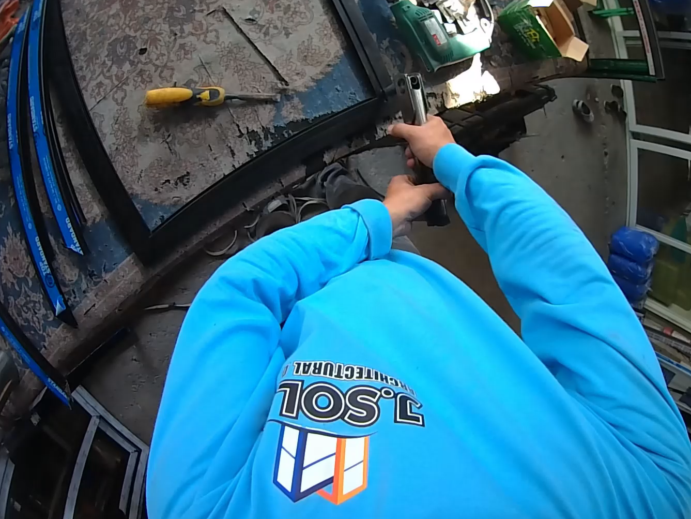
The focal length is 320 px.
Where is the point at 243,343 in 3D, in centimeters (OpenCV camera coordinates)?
(-8.4, 6.6, 24.2)

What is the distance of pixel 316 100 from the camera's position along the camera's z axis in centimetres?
46.1

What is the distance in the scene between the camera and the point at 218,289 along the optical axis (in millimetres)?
265

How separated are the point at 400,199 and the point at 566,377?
11.63 inches

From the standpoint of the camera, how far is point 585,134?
1704 millimetres

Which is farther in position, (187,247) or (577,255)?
(187,247)

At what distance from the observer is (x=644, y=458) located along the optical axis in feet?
0.345

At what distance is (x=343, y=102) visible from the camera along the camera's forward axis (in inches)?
18.70

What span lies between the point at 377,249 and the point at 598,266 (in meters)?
0.258

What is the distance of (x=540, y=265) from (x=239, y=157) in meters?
0.433

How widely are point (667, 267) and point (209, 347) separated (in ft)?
11.518

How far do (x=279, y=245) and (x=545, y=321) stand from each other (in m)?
0.279

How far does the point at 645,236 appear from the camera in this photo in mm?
1855

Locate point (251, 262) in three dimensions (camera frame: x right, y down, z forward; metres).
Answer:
(-0.093, 0.003, 0.303)

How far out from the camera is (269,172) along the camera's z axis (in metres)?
0.472

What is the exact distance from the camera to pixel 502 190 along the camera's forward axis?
1.080 ft

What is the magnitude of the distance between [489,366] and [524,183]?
9.21 inches

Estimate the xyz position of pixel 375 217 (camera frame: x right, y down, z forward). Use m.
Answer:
(0.036, -0.051, 0.381)

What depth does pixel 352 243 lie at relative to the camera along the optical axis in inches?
14.49
